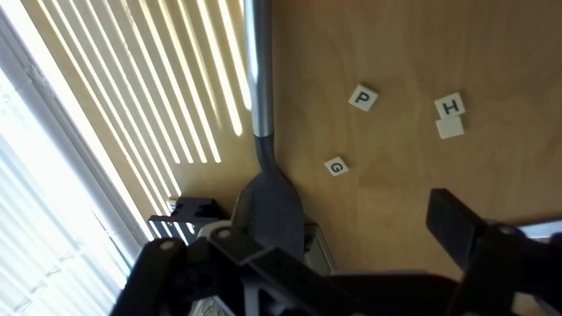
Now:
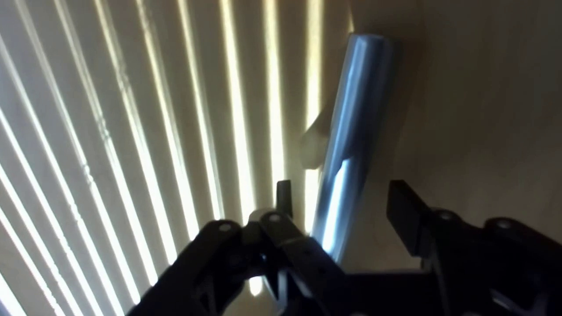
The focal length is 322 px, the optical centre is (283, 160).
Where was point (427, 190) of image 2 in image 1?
[324, 35]
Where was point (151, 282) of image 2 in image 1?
[174, 127]
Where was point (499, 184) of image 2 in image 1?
[368, 24]
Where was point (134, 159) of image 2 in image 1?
[149, 33]
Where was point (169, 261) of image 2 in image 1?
[182, 109]
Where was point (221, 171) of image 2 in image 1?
[198, 36]
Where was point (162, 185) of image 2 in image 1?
[167, 51]
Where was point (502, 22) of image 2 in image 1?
out of view
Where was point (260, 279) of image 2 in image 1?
[238, 119]
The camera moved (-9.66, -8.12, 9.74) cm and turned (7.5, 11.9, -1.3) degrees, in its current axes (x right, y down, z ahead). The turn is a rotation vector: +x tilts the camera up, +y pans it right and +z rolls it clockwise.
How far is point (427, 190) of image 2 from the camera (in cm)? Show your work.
Match in image 1: (324, 35)
Lens distortion: small
Without the rotation = (324, 35) rotated by (-7.5, -11.9, 1.3) degrees = (259, 82)
Disparity in x = 259 − 427 = -168 px
Pixels from centre = 259 − 283 = -24 px
Depth = (focal length × move right − pixels from centre × move ahead) ÷ disparity = (322 × (-9.66) − (-24) × 9.74) ÷ (-168) = (-3110.52 − (-233.76)) ÷ (-168) = -2876.76 ÷ (-168) = 17.1 cm
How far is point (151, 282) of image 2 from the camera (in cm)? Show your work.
Match in image 1: (174, 127)
Lens distortion: small
Without the rotation = (174, 127) rotated by (-7.5, -11.9, 1.3) degrees = (94, 165)
Disparity in y = 165 − 282 = -117 px
Pixels from centre = 165 − 160 = 5 px
Depth = (focal length × move down − pixels from centre × move ahead) ÷ disparity = (322 × (-8.12) − 5 × 9.74) ÷ (-117) = (-2614.64 − 48.7) ÷ (-117) = -2663.34 ÷ (-117) = 22.8 cm
